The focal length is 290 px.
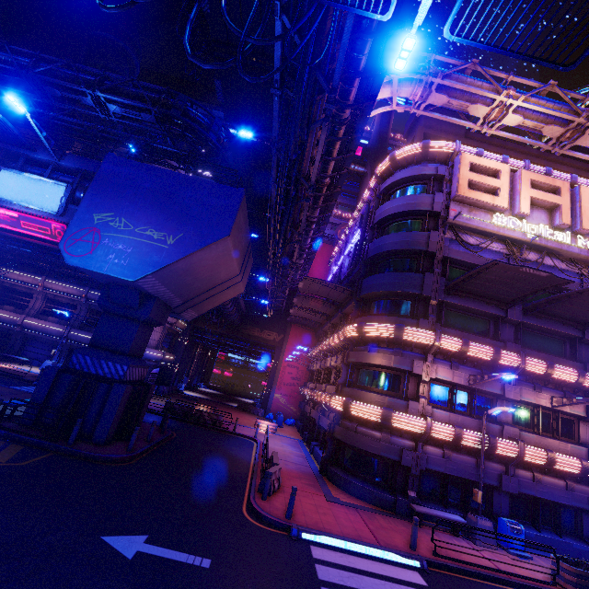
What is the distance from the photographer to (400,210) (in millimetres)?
20641

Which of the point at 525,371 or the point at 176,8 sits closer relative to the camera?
the point at 525,371

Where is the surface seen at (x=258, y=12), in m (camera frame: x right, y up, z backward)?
(-1.55, 12.01, -12.54)

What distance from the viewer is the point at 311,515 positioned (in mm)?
11852

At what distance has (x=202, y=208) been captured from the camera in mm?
14789

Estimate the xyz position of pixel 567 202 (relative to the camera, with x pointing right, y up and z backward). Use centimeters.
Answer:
(1739, 583, -1877)

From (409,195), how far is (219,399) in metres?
37.9

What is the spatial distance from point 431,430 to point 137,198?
18.8 meters

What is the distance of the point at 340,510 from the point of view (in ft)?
43.3

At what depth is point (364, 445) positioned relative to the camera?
1617cm

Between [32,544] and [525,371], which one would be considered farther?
[525,371]

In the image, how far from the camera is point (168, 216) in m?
14.5

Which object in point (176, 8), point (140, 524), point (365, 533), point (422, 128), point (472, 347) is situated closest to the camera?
point (140, 524)

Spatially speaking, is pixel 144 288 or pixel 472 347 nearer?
pixel 144 288

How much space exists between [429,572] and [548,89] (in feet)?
86.3

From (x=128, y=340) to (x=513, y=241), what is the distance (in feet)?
78.5

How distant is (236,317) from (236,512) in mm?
26252

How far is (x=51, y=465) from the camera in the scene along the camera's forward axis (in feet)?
35.8

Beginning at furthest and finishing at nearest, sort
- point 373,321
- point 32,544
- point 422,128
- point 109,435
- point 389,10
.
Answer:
point 422,128 → point 373,321 → point 109,435 → point 32,544 → point 389,10

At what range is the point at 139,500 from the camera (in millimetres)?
10039

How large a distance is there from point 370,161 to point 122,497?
53171 mm

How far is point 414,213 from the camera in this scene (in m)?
20.3

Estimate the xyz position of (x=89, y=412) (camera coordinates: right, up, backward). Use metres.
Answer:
(-9.77, -5.64, -14.05)
